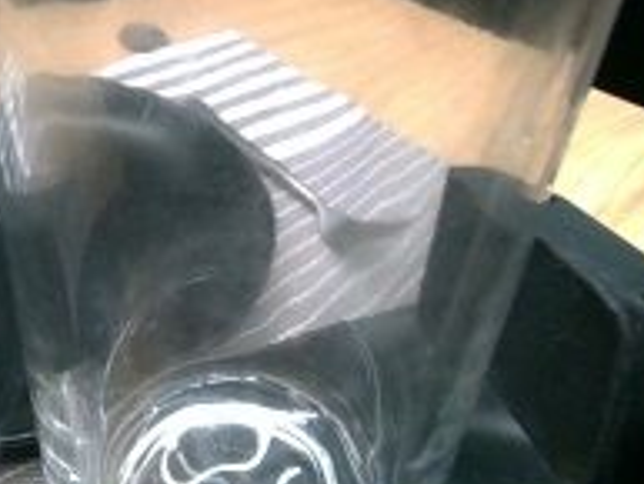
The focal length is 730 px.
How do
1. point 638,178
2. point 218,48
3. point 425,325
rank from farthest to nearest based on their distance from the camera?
1. point 638,178
2. point 425,325
3. point 218,48

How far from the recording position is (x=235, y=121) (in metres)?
0.060

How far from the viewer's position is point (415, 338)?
77 mm

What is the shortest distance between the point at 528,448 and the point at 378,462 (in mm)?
165

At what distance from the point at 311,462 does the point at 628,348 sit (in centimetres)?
3.3

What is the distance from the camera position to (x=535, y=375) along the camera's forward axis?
0.089 meters

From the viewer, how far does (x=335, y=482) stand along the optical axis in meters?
0.084

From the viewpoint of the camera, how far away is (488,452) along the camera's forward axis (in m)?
0.234

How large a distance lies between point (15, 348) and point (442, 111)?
5.8 centimetres

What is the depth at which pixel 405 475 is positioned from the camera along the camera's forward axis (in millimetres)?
88

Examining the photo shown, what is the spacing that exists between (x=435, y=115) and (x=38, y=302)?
0.045m

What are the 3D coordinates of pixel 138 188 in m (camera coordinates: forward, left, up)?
(0.063, 0.016, 0.005)

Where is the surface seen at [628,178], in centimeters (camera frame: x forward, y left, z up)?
(42.7, -16.1, 3.5)

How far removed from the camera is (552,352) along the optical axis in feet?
0.280

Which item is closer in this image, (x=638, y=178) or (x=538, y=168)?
(x=538, y=168)

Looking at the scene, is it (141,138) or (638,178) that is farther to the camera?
(638,178)

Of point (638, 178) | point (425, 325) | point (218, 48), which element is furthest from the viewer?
point (638, 178)

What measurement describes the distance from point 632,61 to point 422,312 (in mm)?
1303

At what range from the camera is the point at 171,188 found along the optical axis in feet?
0.207

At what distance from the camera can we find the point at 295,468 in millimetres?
81

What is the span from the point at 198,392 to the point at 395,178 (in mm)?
30

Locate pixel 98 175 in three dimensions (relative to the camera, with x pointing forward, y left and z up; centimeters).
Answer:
(6.3, 2.0, 0.6)
